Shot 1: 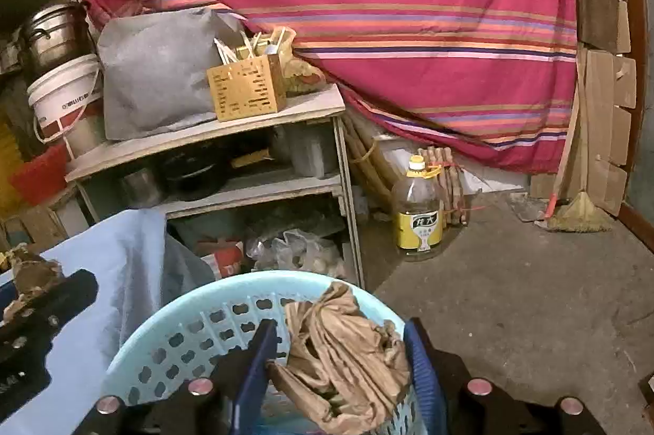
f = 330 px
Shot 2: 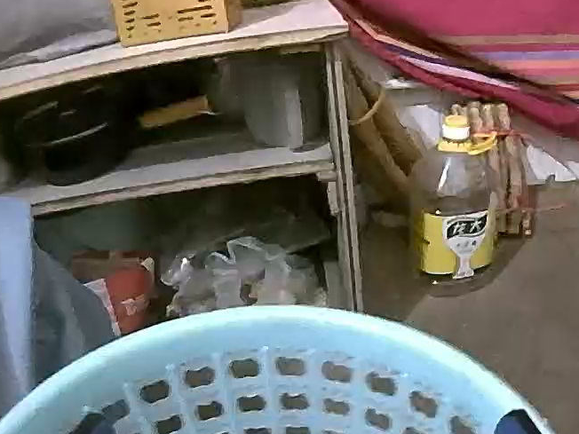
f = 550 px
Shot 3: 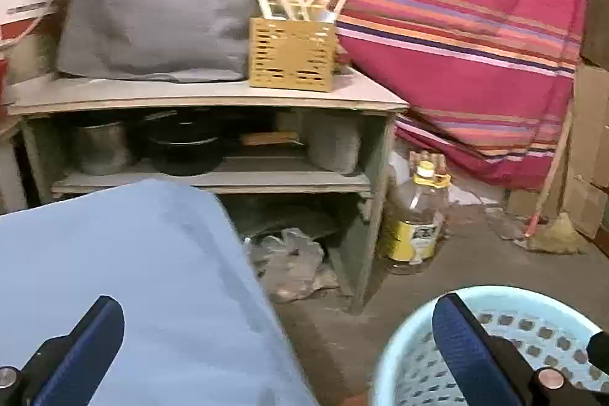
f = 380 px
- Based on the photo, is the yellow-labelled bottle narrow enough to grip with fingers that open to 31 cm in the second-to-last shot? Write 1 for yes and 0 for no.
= 1
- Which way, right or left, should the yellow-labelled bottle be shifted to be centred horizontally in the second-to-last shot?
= left
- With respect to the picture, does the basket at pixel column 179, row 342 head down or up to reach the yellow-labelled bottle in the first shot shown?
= up
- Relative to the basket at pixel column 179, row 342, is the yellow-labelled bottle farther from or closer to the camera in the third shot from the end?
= farther
